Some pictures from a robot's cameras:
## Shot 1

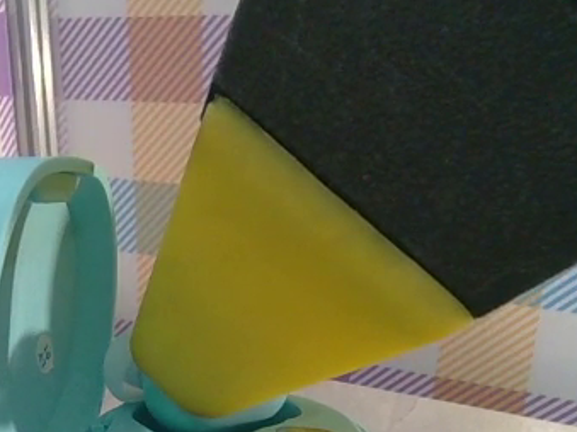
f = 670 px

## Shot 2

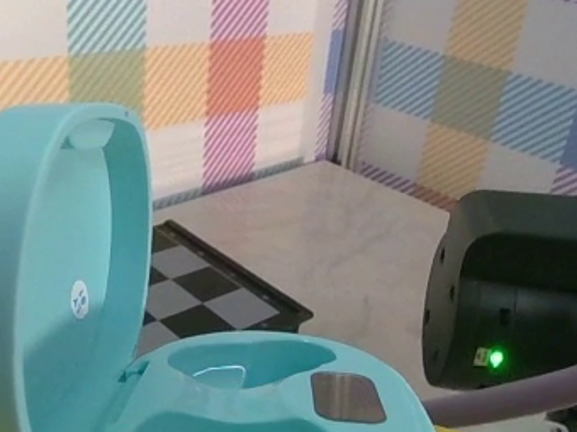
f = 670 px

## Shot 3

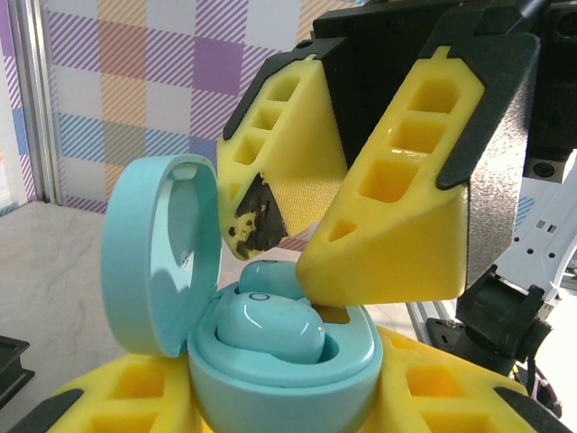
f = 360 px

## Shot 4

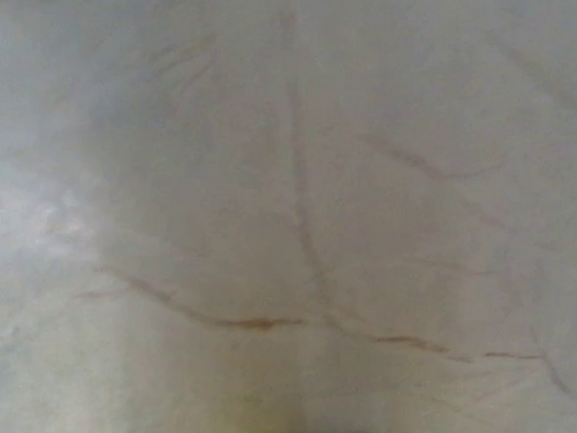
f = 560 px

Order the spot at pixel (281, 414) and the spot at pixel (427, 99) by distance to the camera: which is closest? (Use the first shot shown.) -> The spot at pixel (427, 99), it seems.
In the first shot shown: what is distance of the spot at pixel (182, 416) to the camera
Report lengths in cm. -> Close to 8.7 centimeters.
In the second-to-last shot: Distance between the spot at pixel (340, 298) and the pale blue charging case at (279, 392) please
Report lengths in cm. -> Approximately 3.2 centimeters.
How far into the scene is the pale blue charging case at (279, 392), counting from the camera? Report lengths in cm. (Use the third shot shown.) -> Approximately 5.3 centimeters.
